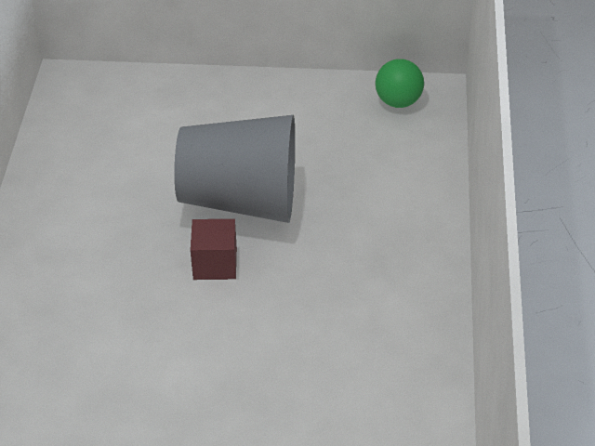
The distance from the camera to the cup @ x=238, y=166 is 1.033 m.
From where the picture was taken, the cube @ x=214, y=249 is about 1.020 m away.
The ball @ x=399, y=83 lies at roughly 1.155 m from the camera.
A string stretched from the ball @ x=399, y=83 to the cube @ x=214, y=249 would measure 0.246 m.
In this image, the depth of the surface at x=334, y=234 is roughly 1.076 m.
